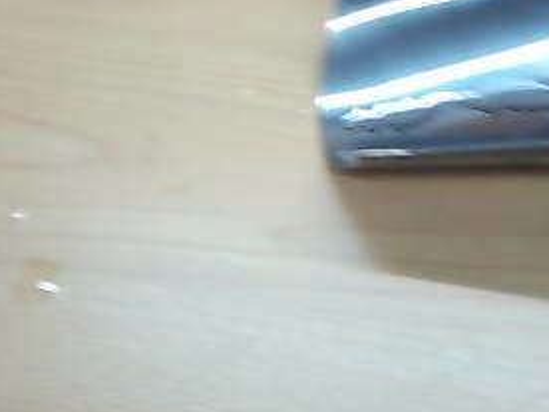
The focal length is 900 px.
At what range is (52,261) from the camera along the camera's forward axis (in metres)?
0.260

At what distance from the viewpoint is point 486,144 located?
0.247 meters

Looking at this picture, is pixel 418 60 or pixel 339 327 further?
pixel 418 60

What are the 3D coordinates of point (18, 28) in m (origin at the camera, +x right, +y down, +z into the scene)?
(-0.093, -0.065, 0.338)

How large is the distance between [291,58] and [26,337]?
0.411 feet

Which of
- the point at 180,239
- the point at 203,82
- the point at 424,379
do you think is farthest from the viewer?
the point at 203,82

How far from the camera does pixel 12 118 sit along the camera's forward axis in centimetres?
30.4

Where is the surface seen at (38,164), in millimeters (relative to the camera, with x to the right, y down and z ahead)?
(-73, -13, 288)

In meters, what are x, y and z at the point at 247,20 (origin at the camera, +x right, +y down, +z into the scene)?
(-0.010, -0.067, 0.325)

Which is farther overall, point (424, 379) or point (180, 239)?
point (180, 239)

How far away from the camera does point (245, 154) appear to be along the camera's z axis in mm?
279

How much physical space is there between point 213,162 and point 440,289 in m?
0.083

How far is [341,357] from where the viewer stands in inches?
8.91

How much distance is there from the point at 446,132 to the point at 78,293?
0.362 feet

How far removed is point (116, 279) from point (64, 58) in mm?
105

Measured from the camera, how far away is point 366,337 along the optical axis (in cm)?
22.9

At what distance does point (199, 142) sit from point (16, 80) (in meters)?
0.077

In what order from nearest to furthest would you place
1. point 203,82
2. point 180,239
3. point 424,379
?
point 424,379, point 180,239, point 203,82

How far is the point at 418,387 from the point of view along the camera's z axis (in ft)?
0.714

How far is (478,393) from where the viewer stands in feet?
0.702

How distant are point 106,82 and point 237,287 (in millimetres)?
103

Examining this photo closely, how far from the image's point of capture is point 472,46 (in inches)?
10.60
